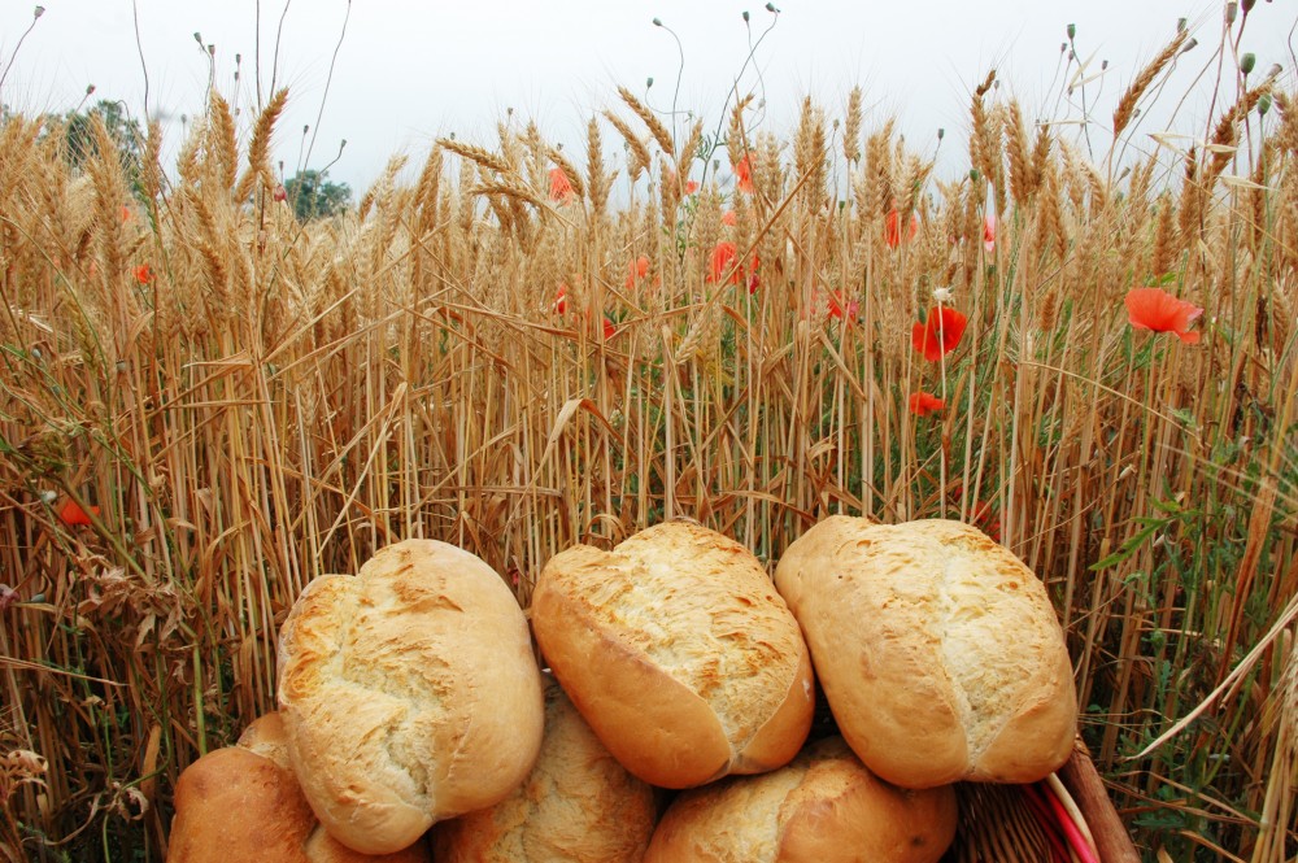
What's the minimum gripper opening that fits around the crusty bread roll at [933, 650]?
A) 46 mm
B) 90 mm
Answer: B
